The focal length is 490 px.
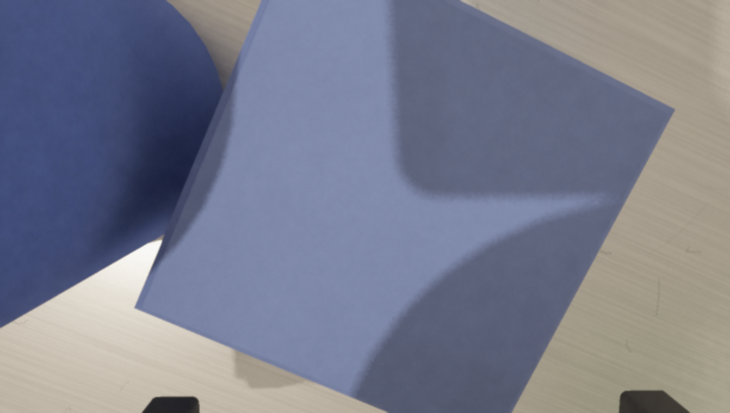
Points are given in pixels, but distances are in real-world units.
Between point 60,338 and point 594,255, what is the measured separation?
0.12 metres

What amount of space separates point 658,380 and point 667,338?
0.01 m

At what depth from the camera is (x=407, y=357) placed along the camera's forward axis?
0.07 m

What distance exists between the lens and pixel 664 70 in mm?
117

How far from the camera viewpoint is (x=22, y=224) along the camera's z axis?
0.152ft

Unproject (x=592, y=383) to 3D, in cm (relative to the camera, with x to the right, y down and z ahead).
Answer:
(5.9, 4.6, 12.9)

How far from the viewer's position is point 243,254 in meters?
0.07

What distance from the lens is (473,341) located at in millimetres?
68

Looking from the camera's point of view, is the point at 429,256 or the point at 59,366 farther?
the point at 59,366

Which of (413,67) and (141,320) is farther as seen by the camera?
(141,320)

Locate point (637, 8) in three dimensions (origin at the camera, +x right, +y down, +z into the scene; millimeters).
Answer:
(63, -46, 115)

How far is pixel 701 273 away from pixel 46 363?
0.17 metres

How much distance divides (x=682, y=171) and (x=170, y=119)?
0.12 metres

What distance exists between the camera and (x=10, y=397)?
0.12m

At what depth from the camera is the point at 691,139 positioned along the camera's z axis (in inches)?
4.71

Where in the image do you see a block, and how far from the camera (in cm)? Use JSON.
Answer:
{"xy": [399, 200], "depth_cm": 6.4}

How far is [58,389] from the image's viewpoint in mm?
124
